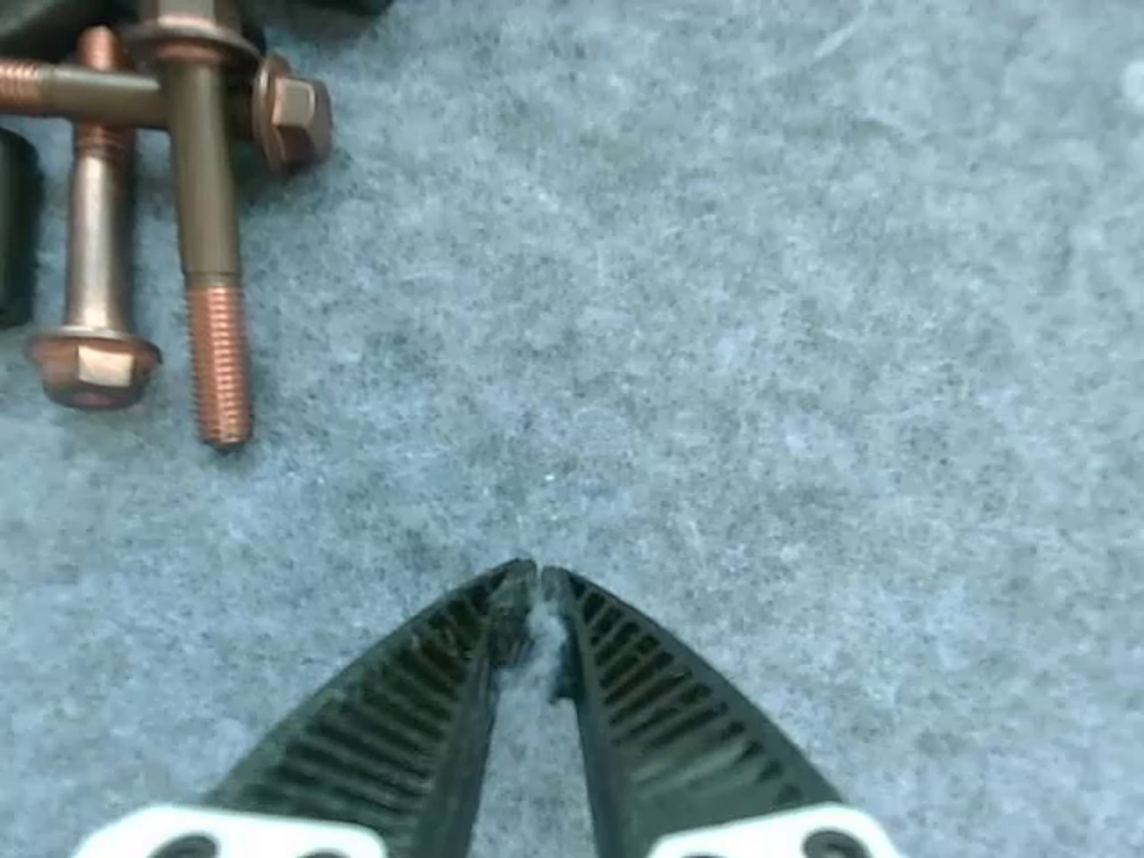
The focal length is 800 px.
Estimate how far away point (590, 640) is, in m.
0.109
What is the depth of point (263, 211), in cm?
15.0
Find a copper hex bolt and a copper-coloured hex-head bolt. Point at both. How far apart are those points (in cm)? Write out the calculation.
Copper hex bolt: at (97, 365), depth ~ 13.5 cm
Copper-coloured hex-head bolt: at (192, 40), depth ~ 12.8 cm
Offset across the image ~ 5.5 cm
Depth offset = 13.5 - 12.8 = 0.7 cm
Total distance = sqrt(offset across the image**2 + depth offset**2) = sqrt(5.5**2 + 0.7**2) = 5.5 cm
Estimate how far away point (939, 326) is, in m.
0.138
